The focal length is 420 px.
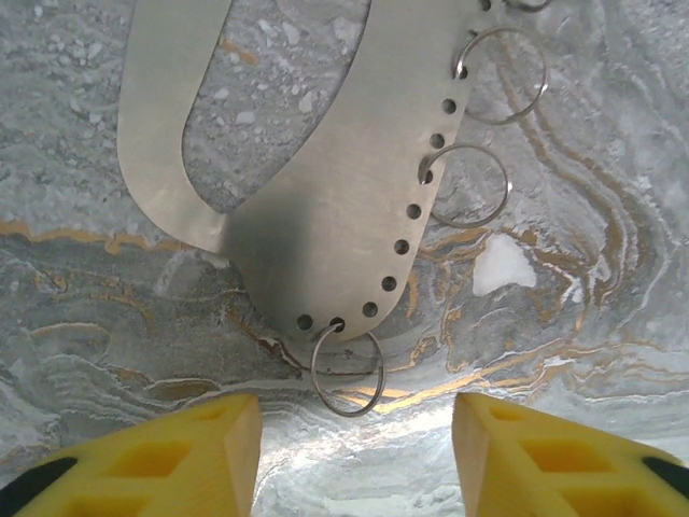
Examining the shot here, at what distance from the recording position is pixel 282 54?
0.104 m

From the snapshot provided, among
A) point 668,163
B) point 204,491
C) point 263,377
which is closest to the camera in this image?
point 204,491

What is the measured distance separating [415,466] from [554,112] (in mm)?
113

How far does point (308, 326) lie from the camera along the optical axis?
0.112 m

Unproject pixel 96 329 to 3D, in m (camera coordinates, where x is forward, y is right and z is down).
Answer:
(0.099, -0.060, 0.016)

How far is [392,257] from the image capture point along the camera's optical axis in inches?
4.56

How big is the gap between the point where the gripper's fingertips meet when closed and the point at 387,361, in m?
0.028

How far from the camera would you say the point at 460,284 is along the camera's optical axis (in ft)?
0.400

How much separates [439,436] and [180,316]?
81mm

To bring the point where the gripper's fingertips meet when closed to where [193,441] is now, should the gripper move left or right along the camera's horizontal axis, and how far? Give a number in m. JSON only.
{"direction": "left", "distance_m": 0.027}

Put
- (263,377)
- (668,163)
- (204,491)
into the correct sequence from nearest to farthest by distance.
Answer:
(204,491), (263,377), (668,163)

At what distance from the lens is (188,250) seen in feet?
0.336

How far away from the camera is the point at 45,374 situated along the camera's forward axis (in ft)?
0.318

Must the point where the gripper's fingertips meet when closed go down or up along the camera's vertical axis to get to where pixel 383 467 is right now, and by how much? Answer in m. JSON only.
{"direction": "down", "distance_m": 0.025}

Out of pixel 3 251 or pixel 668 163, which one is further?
pixel 668 163

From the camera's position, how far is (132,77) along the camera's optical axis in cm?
9.6

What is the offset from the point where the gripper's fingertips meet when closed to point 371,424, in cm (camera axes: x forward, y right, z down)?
(2.6, 0.5, 1.2)

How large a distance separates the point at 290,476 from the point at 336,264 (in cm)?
5.9

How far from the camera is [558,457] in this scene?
7.2cm

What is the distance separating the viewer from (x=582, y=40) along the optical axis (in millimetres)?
125

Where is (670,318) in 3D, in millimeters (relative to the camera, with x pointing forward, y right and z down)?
(143, 110, 20)

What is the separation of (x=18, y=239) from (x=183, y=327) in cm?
4.1

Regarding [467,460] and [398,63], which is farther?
[398,63]

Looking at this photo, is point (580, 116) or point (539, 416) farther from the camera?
point (580, 116)

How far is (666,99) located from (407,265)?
0.337ft

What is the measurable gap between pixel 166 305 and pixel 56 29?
6.5 cm

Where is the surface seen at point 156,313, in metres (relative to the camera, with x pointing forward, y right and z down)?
(0.102, -0.047, 0.013)
